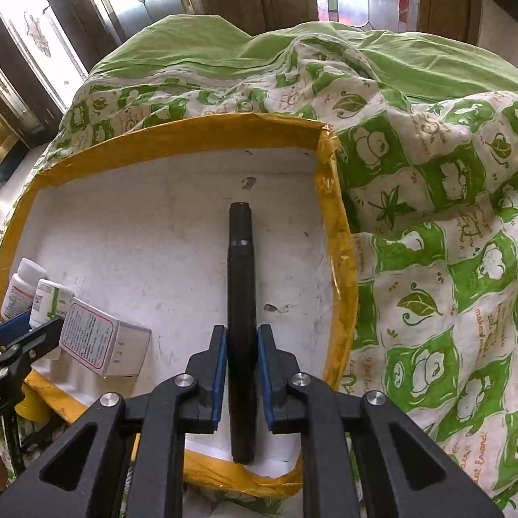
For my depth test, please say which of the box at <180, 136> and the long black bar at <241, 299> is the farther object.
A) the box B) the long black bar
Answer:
A
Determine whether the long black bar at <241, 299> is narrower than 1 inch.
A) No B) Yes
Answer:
B
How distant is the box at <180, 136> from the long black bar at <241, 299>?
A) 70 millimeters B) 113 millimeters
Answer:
B
